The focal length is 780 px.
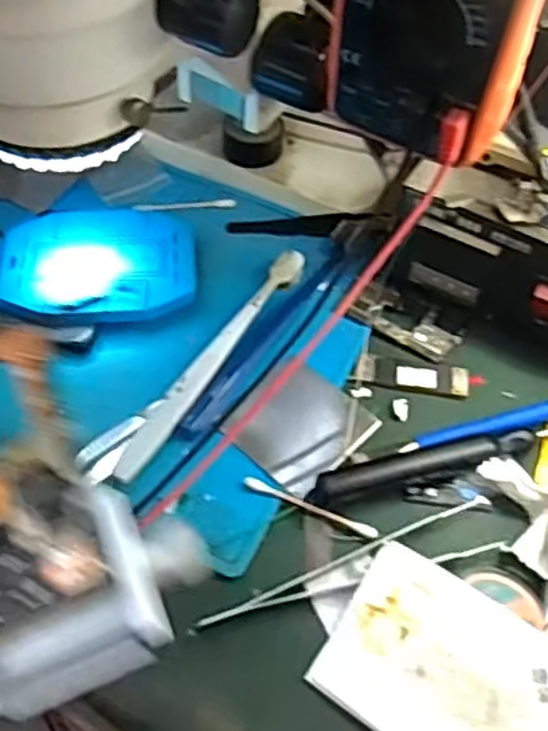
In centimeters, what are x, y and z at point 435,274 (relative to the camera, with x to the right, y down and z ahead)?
(9.7, -5.5, 46.4)

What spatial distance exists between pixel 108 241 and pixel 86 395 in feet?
0.347

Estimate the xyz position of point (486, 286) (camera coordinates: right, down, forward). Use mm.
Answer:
(124, -46, 453)

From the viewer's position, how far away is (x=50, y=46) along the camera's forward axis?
0.285 m

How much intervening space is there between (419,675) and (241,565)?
93 mm

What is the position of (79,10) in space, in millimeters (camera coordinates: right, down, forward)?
(-73, -133, 276)

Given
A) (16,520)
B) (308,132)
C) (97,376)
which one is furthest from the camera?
(308,132)

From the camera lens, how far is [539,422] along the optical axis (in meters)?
0.439

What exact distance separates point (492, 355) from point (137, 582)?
0.894 feet

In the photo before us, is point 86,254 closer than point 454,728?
No

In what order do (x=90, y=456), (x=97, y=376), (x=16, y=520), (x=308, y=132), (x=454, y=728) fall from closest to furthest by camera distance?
(x=16, y=520)
(x=454, y=728)
(x=90, y=456)
(x=97, y=376)
(x=308, y=132)

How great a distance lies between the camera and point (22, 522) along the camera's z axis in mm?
301

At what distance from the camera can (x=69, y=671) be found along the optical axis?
0.973ft

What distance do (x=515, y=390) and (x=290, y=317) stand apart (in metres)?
0.138

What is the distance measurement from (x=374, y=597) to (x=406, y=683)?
0.037m

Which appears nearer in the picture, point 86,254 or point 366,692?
point 366,692

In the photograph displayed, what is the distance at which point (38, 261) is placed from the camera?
47.5 cm

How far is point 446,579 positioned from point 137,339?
222 millimetres

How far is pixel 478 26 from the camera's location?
30.8 centimetres

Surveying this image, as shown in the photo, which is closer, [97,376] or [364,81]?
[364,81]

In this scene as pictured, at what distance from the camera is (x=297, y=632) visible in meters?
0.375

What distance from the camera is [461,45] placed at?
1.049ft

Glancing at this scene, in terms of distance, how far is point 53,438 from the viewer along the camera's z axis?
32.3 centimetres
